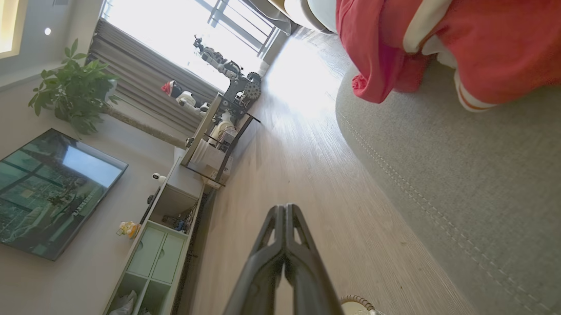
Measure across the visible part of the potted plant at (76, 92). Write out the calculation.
True span: about 71.2 cm
Endpoints: (56, 116), (101, 64)
Span in pixels = sqrt((101 - 56)^2 + (116 - 64)^2) = 69 px
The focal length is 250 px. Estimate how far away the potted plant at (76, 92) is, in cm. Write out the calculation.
Distance = focal length * true span / span in pixels = 250 * 71.2 / 69 = 258.0 cm
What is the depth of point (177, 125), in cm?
363.1
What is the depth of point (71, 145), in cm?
235.6
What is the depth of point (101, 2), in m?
3.088
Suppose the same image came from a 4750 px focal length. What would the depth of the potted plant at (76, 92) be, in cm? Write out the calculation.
Distance = focal length * true span / span in pixels = 4750 * 71.2 / 69 = 4901.4 cm
